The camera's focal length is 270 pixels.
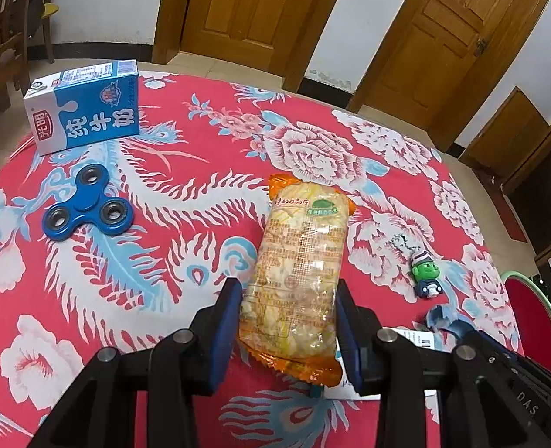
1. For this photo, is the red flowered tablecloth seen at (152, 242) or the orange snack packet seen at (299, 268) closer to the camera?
orange snack packet
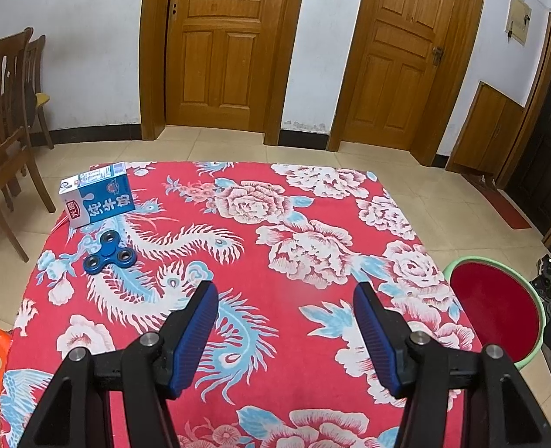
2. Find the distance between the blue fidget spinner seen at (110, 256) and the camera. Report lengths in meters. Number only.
0.282
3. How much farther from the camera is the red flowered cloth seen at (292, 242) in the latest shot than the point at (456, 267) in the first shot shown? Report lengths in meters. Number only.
0.117
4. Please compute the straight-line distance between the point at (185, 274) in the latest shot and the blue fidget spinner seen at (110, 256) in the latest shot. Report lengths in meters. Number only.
0.101
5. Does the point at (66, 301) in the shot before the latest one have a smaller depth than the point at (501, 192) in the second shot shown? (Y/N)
Y
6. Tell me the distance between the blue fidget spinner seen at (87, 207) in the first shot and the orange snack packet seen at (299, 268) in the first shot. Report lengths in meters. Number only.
0.149
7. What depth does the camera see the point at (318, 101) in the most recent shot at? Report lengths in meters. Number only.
1.640
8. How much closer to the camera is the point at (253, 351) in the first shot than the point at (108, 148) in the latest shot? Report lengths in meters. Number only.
1.472
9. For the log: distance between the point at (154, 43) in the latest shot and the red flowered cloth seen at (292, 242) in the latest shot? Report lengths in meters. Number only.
1.759
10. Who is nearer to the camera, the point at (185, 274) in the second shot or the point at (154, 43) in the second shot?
point at (185, 274) in the second shot
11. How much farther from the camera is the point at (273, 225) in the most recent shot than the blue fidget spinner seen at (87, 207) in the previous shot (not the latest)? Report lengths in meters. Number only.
0.220
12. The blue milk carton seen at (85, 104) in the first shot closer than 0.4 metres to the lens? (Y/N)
Y
